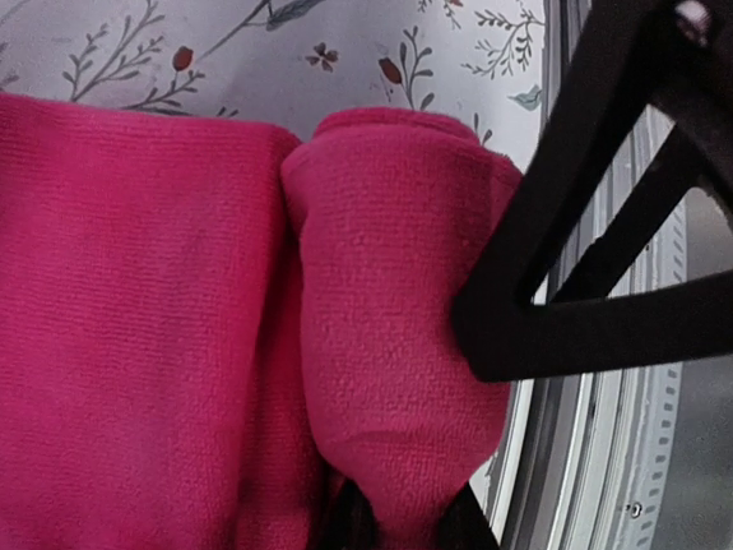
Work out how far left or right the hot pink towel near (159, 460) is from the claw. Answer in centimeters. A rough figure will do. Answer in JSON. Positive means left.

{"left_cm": 5}

